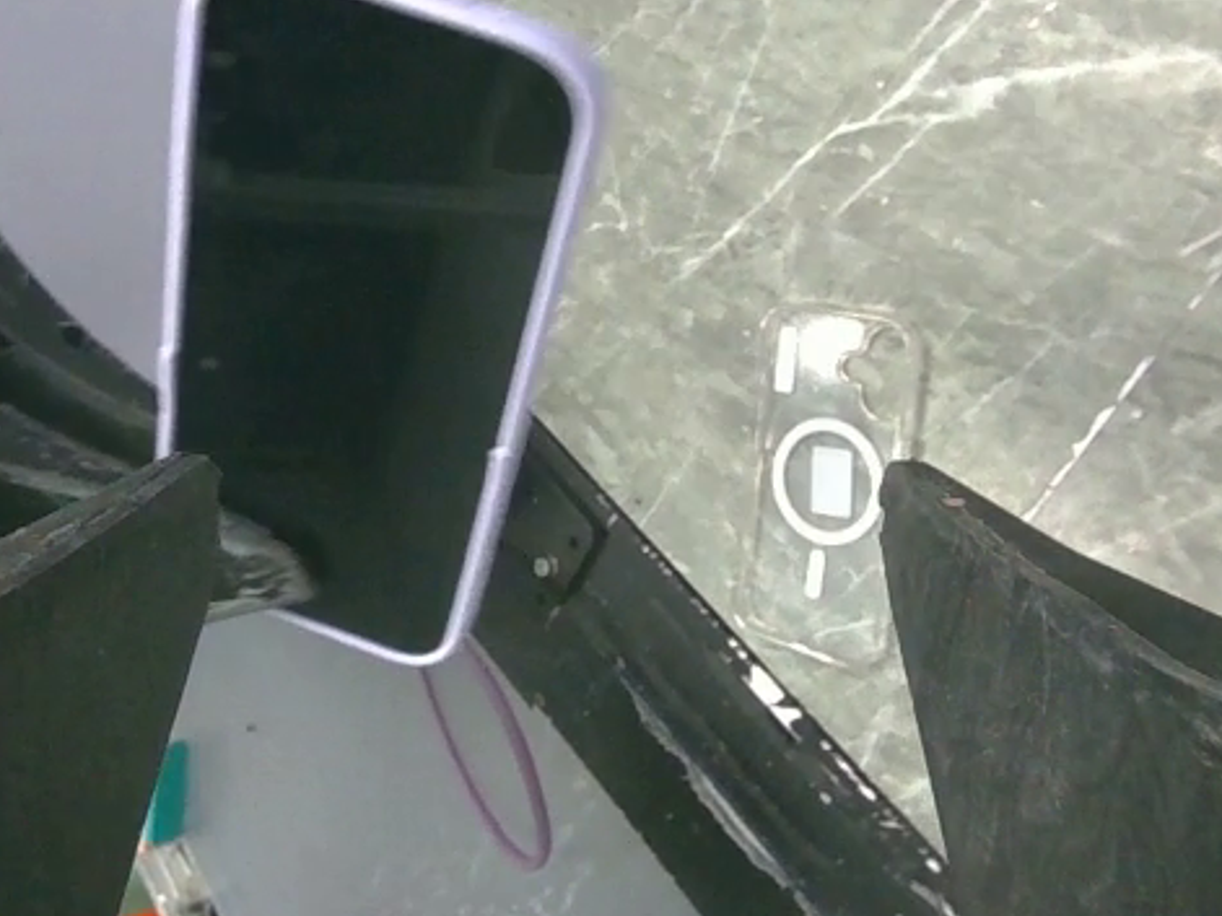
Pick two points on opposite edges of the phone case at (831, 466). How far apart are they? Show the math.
Real size ≈ 15.6 cm
Edges: (811, 658), (849, 309)
Size in the image = √((849 - 811)² + (658 - 309)²) = 351 px
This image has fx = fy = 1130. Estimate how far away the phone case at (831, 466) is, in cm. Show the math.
Distance from the camera = focal length · real size / size in the image = 1130 · 15.6 / 351 = 50.2 cm
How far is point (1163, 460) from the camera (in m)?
0.40
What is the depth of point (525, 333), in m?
0.21
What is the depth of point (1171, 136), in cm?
40.4
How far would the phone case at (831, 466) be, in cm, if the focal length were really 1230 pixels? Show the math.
Distance from the camera = focal length · real size / size in the image = 1230 · 15.6 / 351 = 54.7 cm
